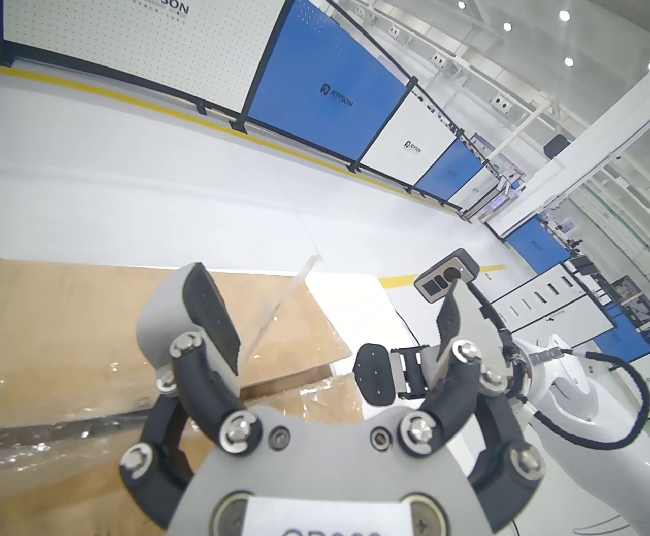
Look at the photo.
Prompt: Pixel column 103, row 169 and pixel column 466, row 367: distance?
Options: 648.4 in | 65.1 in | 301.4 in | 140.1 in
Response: 65.1 in

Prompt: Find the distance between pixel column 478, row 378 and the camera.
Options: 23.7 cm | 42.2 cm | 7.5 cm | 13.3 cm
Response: 7.5 cm

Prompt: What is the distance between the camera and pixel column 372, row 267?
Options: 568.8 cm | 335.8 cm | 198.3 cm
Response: 198.3 cm

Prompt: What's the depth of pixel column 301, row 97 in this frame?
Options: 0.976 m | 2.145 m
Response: 2.145 m

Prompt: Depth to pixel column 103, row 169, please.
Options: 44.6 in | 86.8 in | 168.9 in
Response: 44.6 in

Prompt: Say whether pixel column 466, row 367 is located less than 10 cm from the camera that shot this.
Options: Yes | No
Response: Yes

